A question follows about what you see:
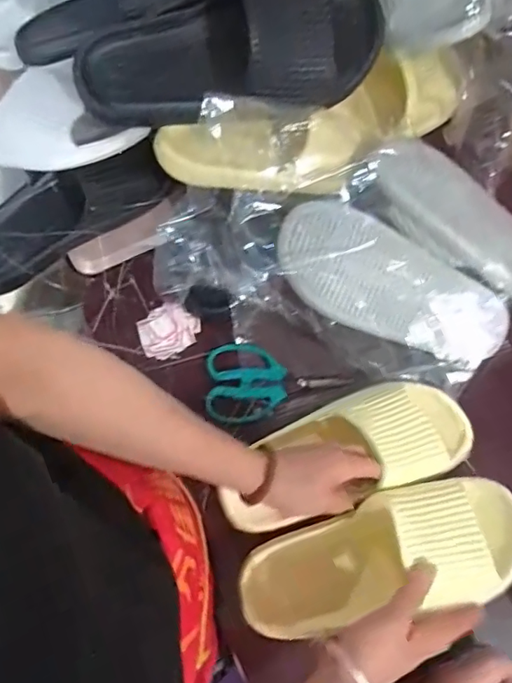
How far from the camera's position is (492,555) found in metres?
0.448

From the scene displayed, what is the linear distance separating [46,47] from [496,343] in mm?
569

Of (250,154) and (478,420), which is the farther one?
(478,420)

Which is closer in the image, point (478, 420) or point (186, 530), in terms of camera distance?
point (186, 530)

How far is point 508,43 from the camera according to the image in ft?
1.718

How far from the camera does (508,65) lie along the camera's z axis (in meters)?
0.531

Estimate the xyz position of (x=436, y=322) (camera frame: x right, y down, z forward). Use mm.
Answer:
(189, -20, 528)

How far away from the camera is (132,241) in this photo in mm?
581

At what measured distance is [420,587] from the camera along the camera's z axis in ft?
1.292

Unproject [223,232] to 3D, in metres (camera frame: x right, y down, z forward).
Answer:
(-0.034, -0.114, 0.528)

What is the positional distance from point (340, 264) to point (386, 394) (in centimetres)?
13.9

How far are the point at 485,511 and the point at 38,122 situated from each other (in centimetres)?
56.7

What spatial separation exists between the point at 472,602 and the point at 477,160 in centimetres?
47.6

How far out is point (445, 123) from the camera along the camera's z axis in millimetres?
619

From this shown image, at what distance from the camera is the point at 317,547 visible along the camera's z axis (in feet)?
1.525

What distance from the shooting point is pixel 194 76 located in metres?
0.475

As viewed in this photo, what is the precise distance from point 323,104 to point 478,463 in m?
0.418

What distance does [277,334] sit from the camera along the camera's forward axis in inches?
21.95

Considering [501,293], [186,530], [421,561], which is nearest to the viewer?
[186,530]

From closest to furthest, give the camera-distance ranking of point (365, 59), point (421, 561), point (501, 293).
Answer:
point (421, 561)
point (365, 59)
point (501, 293)

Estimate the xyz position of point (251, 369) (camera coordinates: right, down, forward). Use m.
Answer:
(-0.005, 0.030, 0.544)

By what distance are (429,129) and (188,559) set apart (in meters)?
0.549

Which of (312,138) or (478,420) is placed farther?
(478,420)
